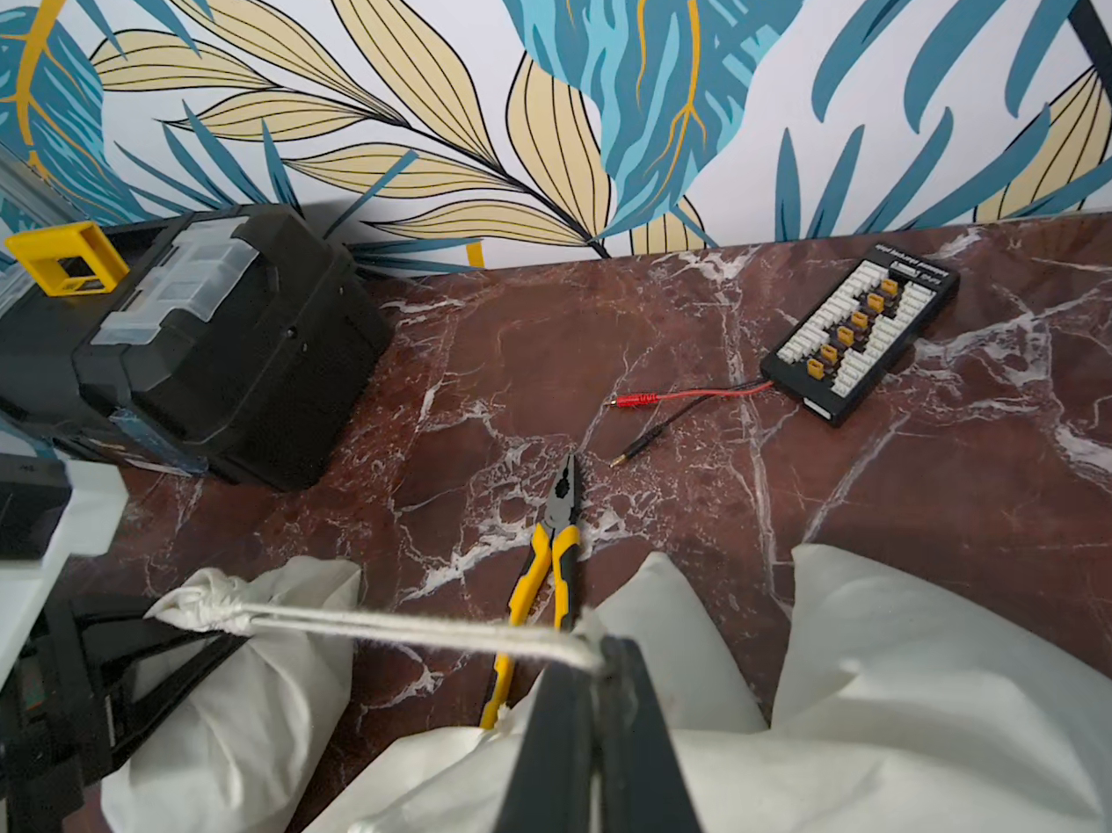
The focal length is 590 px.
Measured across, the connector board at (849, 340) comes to 6.6 cm.
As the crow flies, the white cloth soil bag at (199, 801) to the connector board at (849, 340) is 46.2 cm.
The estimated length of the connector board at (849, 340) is 14.2 cm.
